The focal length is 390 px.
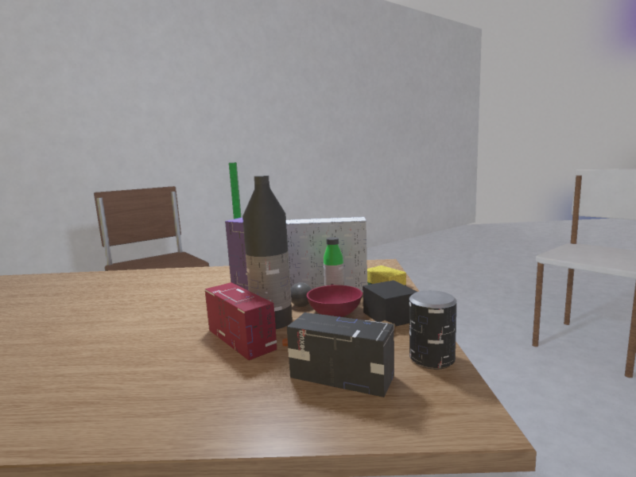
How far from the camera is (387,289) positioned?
82.1 cm

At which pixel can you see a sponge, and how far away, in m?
[385,275], 0.998 m

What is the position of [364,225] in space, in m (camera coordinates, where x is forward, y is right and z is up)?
(0.966, 0.115, 0.032)

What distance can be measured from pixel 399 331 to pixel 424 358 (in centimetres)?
14.6

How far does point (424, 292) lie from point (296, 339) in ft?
0.748

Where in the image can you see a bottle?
[333, 263]

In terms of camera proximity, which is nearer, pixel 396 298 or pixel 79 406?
pixel 79 406

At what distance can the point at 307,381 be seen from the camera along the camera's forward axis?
23.94 inches

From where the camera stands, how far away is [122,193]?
2.107 metres

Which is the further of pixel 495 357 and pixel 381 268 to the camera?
pixel 495 357

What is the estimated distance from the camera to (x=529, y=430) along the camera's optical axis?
137.0 cm

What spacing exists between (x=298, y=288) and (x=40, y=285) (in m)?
0.865

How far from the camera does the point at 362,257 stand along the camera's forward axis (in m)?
0.982

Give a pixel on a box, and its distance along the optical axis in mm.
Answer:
[242,319], 675 mm

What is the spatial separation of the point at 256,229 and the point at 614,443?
140.4 cm

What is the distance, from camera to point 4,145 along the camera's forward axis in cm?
228.5

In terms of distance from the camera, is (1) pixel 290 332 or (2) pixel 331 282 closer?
(1) pixel 290 332

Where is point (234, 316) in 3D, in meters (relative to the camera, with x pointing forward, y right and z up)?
(0.697, -0.148, -0.139)

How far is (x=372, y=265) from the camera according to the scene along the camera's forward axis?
124.9cm

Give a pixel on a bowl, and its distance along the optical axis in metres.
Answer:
(335, 296), 0.918 metres

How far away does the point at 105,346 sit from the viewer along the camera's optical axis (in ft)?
2.508
